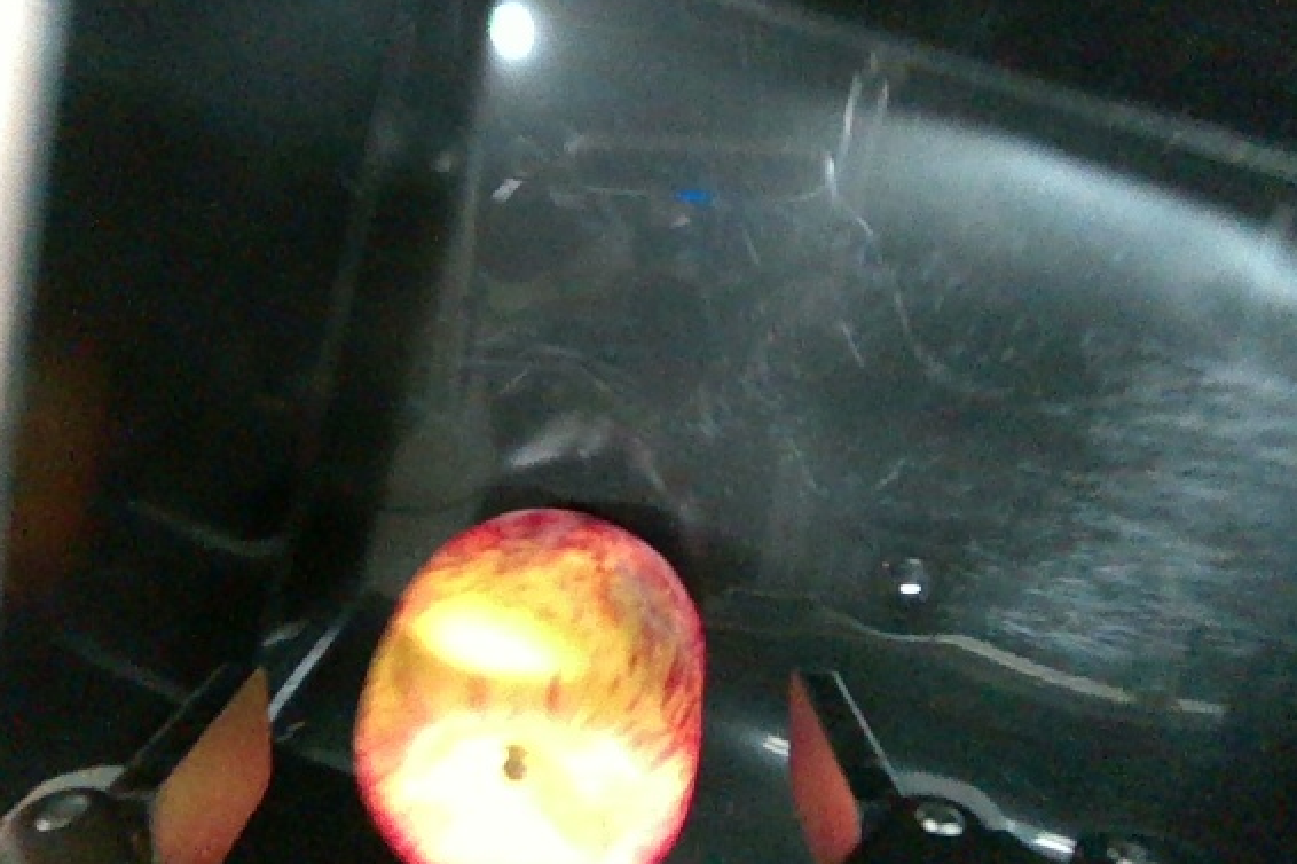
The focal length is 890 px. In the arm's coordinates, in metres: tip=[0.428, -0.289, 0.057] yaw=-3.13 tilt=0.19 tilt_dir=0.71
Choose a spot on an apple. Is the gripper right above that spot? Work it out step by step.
Apple: at (535, 688)
Where the gripper would land: (529, 719)
Gap right in the picture ≈ 0.002 m
Gap up in the picture ≈ 0.010 m
Picture right, in the arm's axes = (cos(yaw), sin(yaw)) = (cos(-3.13), sin(-3.13)) = (-1.000, -0.012)
Picture up, in the arm's axes = (-sin(yaw), cos(yaw)) = (0.012, -1.000)
Move = gap right × picture right + gap up × picture up = 0.002 × (-1.000, -0.012) + 0.010 × (0.012, -1.000) = (-0.002, -0.010) m
Target = tip + move = (0.428, -0.289) + (-0.002, -0.010) = (0.426, -0.299) m
Distance to move = √((-0.002)² + (-0.010)²) = 0.010 m
Lined up (within 0.02 m)? 0.010 < 0.02, so yes
